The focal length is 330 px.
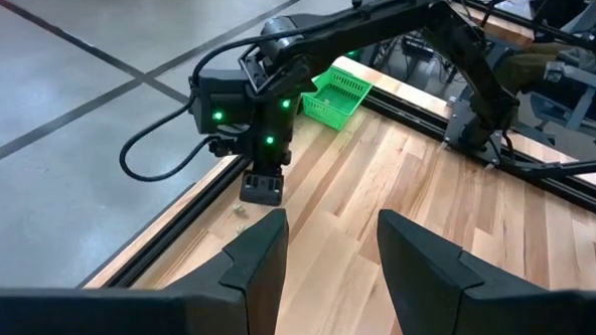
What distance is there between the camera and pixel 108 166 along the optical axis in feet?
5.085

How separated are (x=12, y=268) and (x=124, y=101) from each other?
103.0cm

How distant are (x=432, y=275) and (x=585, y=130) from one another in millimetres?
2316

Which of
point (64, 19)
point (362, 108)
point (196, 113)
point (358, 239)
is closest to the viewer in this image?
point (196, 113)

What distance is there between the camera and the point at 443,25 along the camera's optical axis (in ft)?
1.350

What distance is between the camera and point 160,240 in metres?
0.449

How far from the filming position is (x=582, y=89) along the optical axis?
1650mm

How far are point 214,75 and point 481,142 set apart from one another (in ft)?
1.929

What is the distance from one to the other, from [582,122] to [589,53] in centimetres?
46.1

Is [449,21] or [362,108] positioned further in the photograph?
[362,108]

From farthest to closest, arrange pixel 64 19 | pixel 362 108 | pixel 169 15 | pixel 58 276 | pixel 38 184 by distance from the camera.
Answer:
pixel 169 15 → pixel 64 19 → pixel 38 184 → pixel 58 276 → pixel 362 108

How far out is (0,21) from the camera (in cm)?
220.5

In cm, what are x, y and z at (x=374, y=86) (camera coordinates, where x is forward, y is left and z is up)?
(81.3, -19.1, 20.4)

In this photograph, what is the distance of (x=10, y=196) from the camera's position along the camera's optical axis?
1357 millimetres

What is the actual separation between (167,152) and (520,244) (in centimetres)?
155.5

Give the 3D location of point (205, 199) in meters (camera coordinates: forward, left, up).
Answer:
(0.507, 0.142, -0.050)

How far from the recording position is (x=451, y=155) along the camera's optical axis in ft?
2.324

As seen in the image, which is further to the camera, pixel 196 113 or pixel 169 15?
pixel 169 15

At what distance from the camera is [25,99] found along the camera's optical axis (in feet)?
5.769

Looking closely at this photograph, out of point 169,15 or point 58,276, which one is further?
point 169,15

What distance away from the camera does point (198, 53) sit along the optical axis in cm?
238.1

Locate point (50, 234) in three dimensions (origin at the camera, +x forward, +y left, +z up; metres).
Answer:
(1.279, 0.959, -0.262)

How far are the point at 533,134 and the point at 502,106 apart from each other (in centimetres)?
185.8
